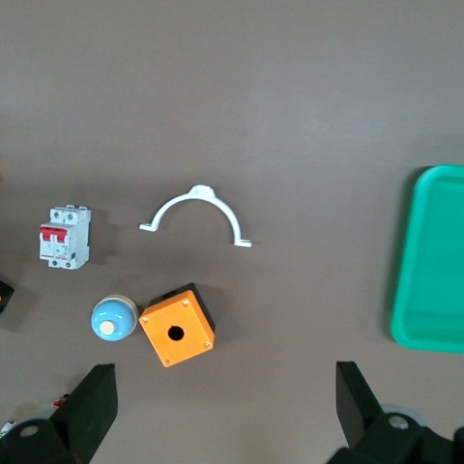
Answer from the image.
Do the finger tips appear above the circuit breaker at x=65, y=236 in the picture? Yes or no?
No.
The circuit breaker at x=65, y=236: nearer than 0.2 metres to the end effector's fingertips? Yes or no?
No.
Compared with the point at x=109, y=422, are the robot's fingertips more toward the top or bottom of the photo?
Top.
